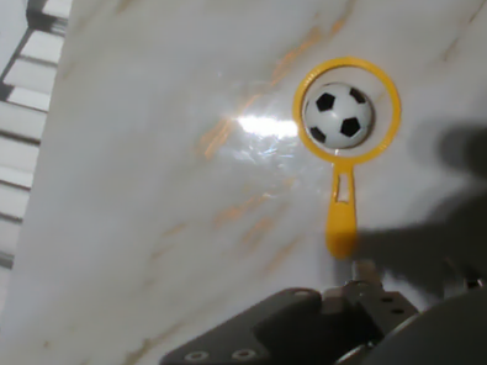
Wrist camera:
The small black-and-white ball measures 3.6 centimeters across.
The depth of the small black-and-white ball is 27.8 centimeters.
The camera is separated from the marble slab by 31.9 centimeters.
